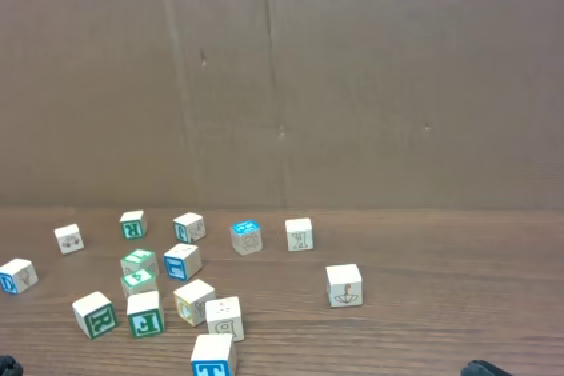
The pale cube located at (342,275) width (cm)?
About 3.2 centimetres
